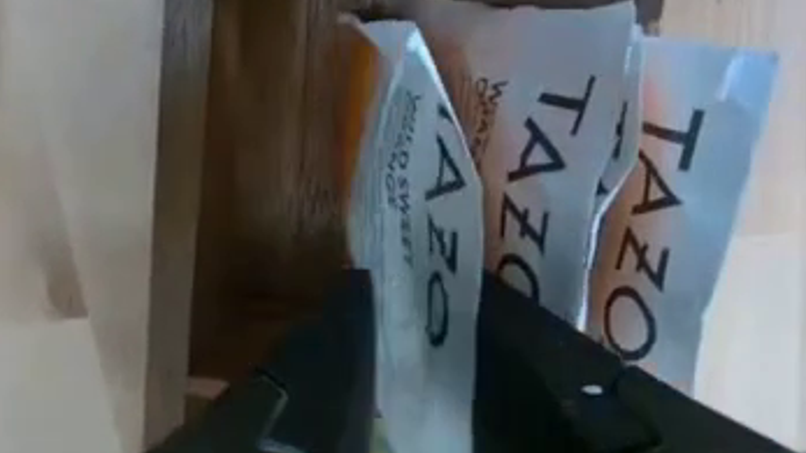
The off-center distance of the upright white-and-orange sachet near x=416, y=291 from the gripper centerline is 0.2 cm left.
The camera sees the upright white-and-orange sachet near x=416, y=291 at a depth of 10.6 cm.
